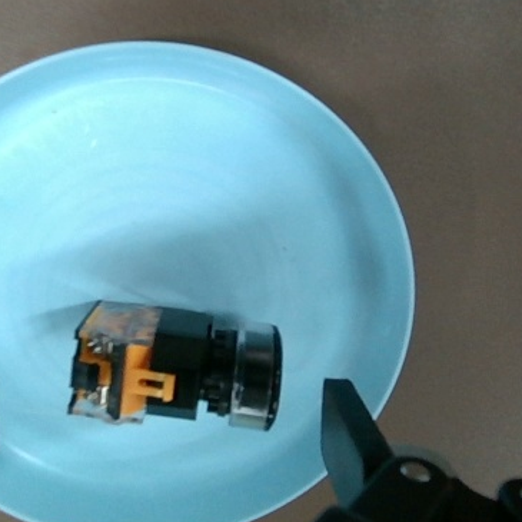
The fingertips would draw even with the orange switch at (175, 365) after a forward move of 0.7 cm.
